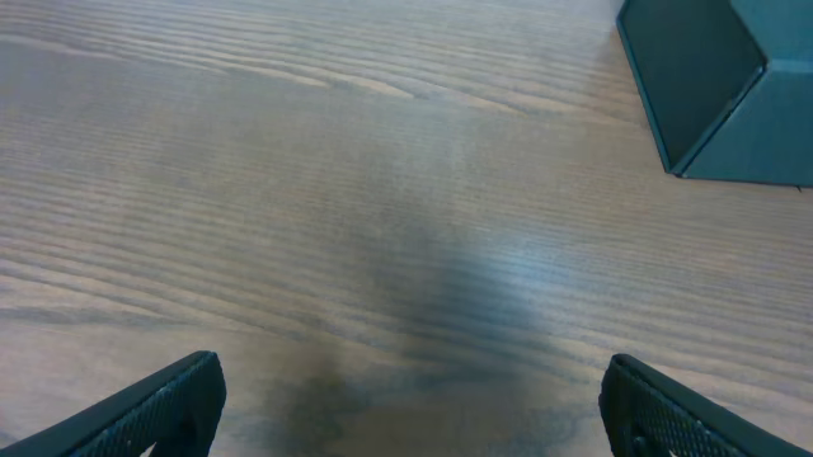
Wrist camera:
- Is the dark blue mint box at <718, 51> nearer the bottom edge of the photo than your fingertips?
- no
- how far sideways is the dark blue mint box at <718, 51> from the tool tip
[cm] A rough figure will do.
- right 17 centimetres
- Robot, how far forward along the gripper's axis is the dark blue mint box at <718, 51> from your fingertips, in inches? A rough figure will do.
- 7 inches
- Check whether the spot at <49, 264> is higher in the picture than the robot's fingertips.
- yes
